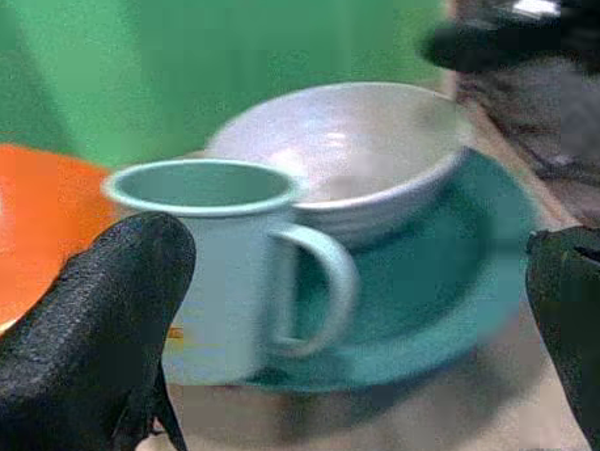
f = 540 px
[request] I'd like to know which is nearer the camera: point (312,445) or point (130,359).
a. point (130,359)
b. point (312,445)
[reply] a.
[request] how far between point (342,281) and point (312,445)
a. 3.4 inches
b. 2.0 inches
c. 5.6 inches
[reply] a.
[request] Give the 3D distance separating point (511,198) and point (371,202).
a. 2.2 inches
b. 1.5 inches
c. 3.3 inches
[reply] c.
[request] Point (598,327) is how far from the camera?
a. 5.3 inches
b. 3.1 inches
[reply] b.
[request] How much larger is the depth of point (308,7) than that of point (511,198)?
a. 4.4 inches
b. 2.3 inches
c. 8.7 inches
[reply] a.
